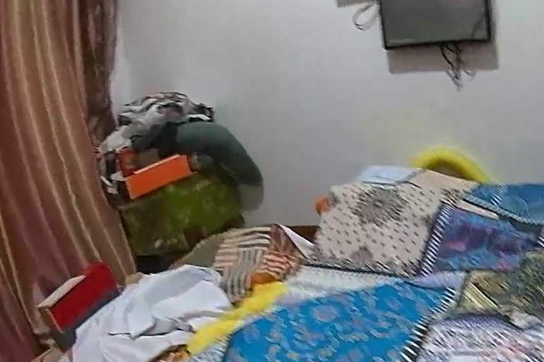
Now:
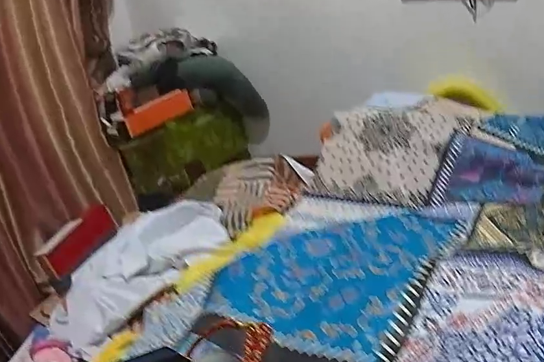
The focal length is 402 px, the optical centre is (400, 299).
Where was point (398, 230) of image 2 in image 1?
[394, 297]
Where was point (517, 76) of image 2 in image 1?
[499, 144]
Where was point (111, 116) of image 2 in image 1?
[111, 175]
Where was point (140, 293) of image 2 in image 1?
[147, 351]
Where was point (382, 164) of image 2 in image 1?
[377, 236]
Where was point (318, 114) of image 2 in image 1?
[312, 185]
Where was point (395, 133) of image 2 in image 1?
[388, 207]
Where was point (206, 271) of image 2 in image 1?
[219, 332]
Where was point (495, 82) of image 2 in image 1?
[479, 151]
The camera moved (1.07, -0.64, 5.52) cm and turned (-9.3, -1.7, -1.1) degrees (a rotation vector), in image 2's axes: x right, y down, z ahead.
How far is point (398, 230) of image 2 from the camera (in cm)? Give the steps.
Same point in image 1: (394, 297)
Lens distortion: small
With the camera's turn undone = (394, 297) rotated by (9.3, 1.7, 1.1) degrees = (407, 231)
Disparity in x = 407 - 398 = 9 px, too small to triangulate
Depth ≈ 47.7 cm
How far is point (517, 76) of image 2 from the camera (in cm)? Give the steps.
Same point in image 1: (499, 144)
Lens distortion: too large to triangulate
Depth ≈ 122.9 cm
